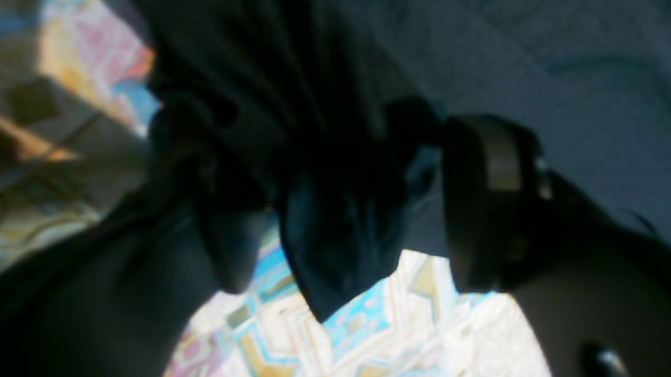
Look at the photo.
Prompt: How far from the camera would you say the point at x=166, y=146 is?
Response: 9.6 centimetres.

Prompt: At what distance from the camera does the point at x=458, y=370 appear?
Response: 21.5 centimetres.

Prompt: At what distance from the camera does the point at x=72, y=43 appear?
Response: 8.9 centimetres.

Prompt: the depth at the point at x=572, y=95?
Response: 16.5 centimetres.

